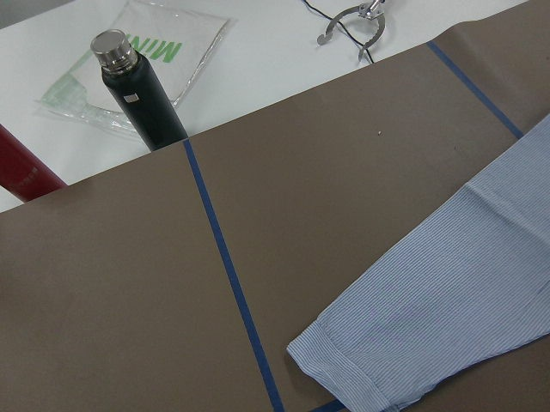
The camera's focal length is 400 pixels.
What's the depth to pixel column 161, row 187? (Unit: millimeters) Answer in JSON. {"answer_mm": 538}
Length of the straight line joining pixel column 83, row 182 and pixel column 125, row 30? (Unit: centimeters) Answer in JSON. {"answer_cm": 50.2}
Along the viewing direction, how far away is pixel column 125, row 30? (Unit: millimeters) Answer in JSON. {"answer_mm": 898}
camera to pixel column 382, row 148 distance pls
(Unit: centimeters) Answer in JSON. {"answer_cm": 52.5}
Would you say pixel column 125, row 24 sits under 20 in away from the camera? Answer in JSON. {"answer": false}
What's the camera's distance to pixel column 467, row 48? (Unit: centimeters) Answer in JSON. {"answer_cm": 59.4}
